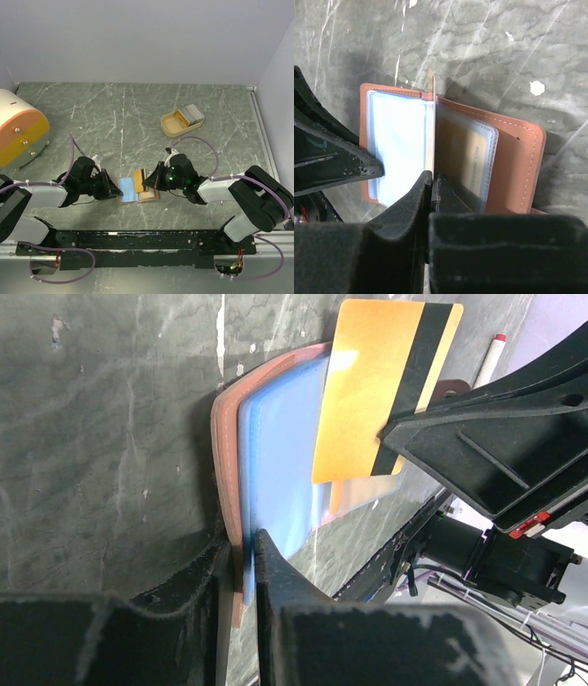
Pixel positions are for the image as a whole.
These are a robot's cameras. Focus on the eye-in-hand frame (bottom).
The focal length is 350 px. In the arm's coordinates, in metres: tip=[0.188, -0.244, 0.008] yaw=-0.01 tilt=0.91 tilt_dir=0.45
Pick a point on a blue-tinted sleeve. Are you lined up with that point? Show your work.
Blue-tinted sleeve: at (285, 458)
Spot straight below the gripper: (233, 527)
Offset right in the image ≈ 0.018 m
Offset up in the image ≈ 0.031 m
Image right, in the arm's axes = (cos(yaw), sin(yaw)) = (cos(-0.01), sin(-0.01)) = (1.000, -0.010)
Image up, in the arm's axes = (-sin(yaw), cos(yaw)) = (0.010, 1.000)
Move = offset right * image right + offset up * image up = 0.018 * (1.000, -0.010) + 0.031 * (0.010, 1.000) = (0.018, 0.031) m
Target = tip + move = (0.188, -0.244) + (0.018, 0.031) = (0.206, -0.213) m
Distance to move = sqrt(0.018^2 + 0.031^2) = 0.036 m
Lined up (within 0.02 m)? 0.036 >= 0.02, so no
